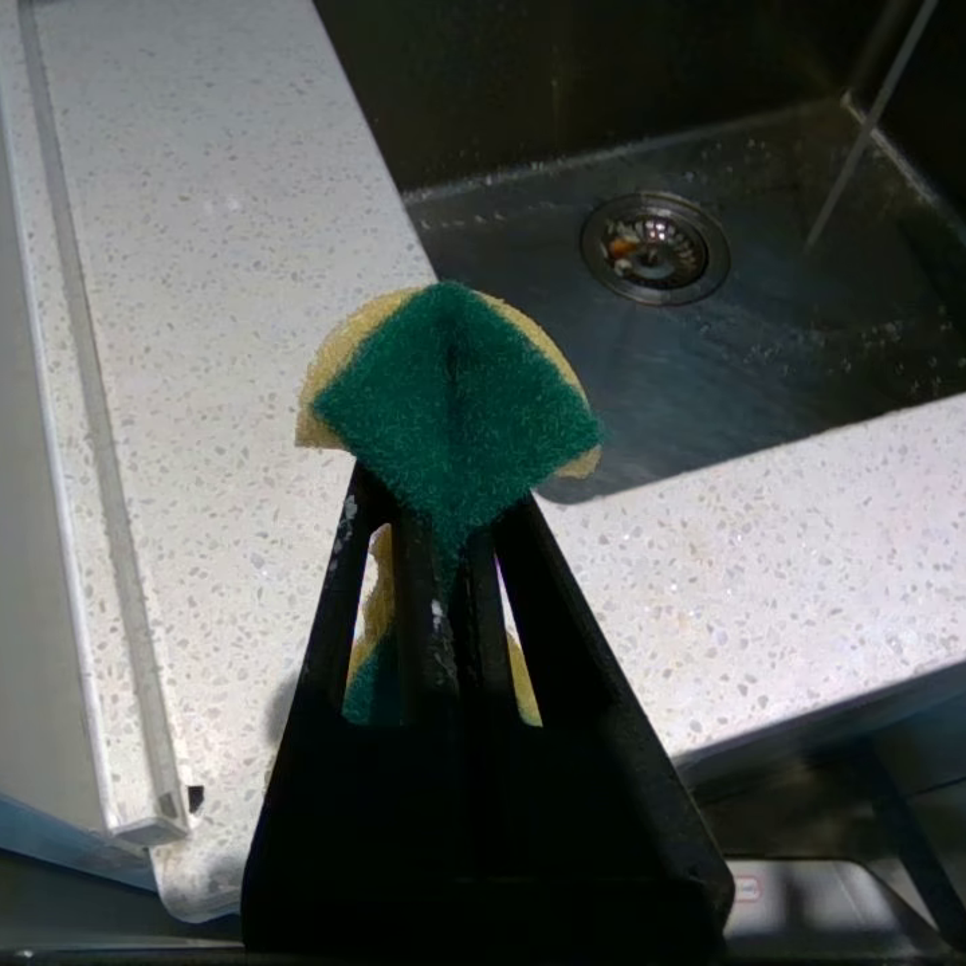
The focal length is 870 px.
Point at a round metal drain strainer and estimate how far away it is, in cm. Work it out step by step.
Position in the image: (652, 236)
Opposite edges: (581, 248), (727, 248)
Span in the image = 727 - 581 = 146 px
Physical span ≈ 12.0 cm
Depth = focal length × physical span / span in the image = 870 × 12.0 / 146 = 71.5 cm
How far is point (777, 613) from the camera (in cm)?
31.9
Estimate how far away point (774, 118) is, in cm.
75.7
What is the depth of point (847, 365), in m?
0.649
